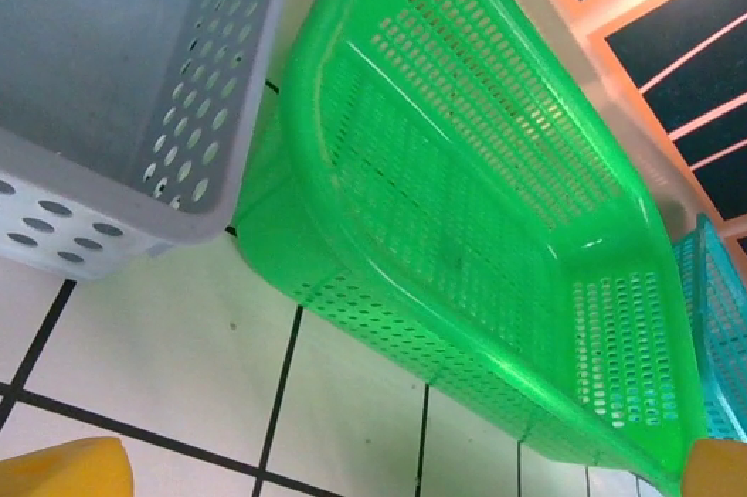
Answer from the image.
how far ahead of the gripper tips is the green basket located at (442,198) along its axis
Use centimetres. 31.6 centimetres along the approach axis.
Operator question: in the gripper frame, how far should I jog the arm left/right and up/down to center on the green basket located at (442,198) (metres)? Shift 0.030 metres to the right and 0.067 metres down.
